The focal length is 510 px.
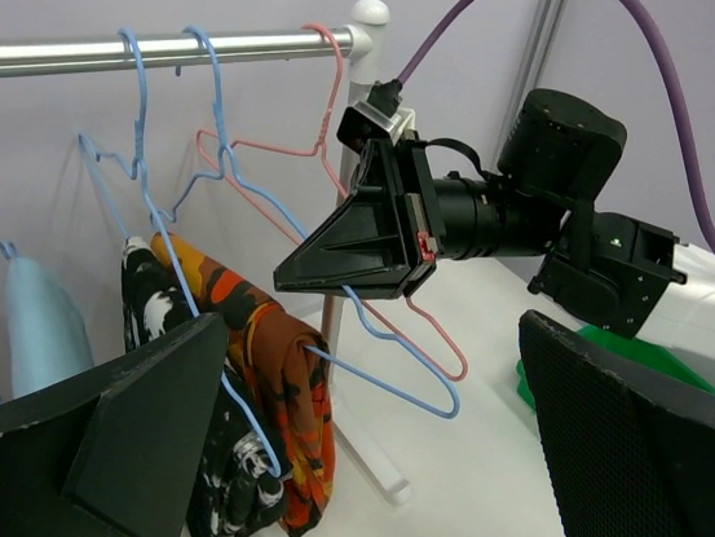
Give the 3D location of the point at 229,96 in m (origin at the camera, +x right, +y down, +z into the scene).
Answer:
(-0.145, -0.195, 0.569)

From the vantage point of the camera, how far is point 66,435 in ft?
0.250

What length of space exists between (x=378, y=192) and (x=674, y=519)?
0.906ft

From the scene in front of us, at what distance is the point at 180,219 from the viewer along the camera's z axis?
633 millimetres

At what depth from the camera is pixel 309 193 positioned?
0.730m

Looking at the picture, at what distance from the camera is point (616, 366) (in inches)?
3.80

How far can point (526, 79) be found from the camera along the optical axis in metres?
0.858

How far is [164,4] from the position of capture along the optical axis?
472 mm

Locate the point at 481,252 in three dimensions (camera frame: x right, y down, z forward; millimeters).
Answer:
(88, -11, 355)

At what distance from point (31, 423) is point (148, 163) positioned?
1.779ft

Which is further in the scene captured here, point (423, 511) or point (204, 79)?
point (423, 511)

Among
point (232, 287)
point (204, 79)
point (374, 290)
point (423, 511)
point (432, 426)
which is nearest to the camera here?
point (374, 290)

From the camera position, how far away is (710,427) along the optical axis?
0.064 meters

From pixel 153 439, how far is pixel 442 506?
0.601 m

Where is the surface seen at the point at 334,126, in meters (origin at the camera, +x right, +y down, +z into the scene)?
(-0.031, -0.191, 0.675)

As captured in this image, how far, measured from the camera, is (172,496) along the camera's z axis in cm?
11.4

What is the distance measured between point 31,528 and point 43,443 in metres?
0.012

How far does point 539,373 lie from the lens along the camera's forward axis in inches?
5.12

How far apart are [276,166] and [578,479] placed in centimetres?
60.9

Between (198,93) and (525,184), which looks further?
(198,93)

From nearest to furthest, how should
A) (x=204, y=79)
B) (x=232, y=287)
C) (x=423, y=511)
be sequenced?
(x=232, y=287)
(x=204, y=79)
(x=423, y=511)

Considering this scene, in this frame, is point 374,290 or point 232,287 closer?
point 374,290

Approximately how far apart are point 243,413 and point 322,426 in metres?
0.108
